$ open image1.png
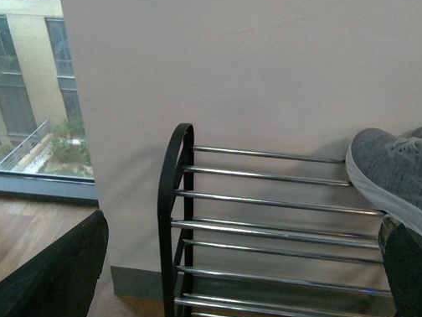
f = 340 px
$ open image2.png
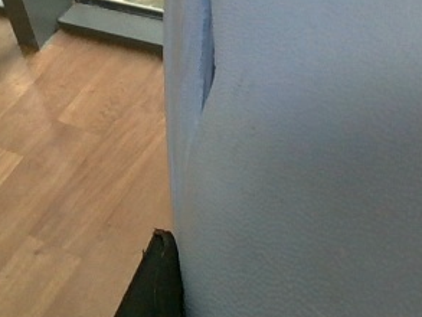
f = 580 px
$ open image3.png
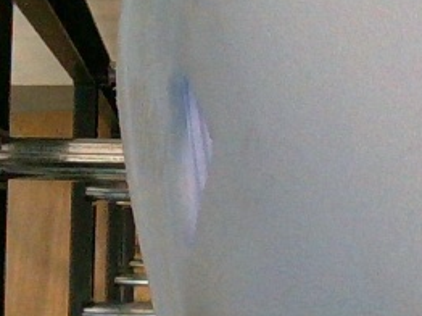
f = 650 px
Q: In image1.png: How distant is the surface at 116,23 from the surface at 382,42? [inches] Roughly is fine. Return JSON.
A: {"estimate_in": 16}
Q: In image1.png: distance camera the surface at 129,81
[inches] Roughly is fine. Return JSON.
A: {"estimate_in": 22}
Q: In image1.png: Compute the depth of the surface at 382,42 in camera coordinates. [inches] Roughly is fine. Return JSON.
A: {"estimate_in": 19}
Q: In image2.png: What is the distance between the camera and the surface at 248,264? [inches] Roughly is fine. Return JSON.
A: {"estimate_in": 3}
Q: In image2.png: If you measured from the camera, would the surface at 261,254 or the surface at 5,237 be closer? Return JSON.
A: {"estimate": "surface at 261,254"}
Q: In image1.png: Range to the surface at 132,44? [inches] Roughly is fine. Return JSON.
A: {"estimate_in": 20}
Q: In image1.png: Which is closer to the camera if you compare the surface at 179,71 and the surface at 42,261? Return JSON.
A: {"estimate": "surface at 42,261"}
